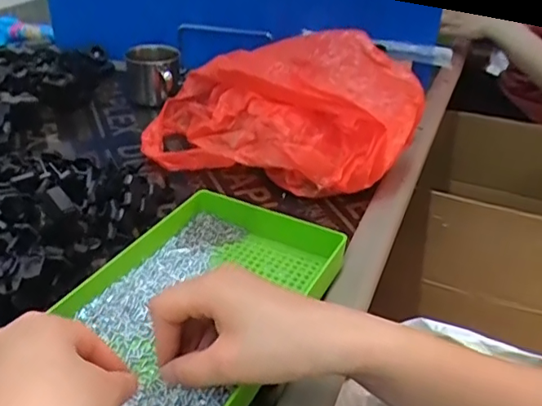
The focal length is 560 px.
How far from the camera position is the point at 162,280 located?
1.442ft

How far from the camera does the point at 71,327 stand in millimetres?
281

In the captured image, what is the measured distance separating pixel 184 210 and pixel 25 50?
45.4cm

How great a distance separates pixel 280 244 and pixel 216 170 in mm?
154

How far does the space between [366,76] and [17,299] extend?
375 mm

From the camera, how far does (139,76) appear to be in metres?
0.745

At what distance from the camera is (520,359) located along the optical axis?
1.848ft

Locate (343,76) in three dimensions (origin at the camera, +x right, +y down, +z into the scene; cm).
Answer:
(7.3, -12.9, 56.9)

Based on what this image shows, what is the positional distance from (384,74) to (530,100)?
54.6 centimetres

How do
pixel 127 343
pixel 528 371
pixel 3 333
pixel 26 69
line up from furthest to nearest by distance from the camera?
pixel 26 69, pixel 127 343, pixel 528 371, pixel 3 333

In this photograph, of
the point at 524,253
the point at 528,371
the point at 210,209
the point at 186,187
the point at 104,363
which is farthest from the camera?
the point at 524,253

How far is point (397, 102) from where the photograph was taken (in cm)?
52.9

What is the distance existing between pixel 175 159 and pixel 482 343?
376 millimetres

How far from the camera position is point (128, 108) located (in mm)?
746

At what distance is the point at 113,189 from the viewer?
53.1 centimetres

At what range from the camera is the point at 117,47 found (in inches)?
34.61

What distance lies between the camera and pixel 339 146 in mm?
561

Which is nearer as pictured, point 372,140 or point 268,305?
point 268,305

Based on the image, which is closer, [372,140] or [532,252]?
[372,140]

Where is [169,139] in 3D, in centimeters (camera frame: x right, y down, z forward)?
(-12.4, -7.7, 68.3)

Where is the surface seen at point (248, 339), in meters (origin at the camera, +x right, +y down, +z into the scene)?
(-0.012, 0.074, 0.305)

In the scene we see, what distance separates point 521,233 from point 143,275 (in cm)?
56.6
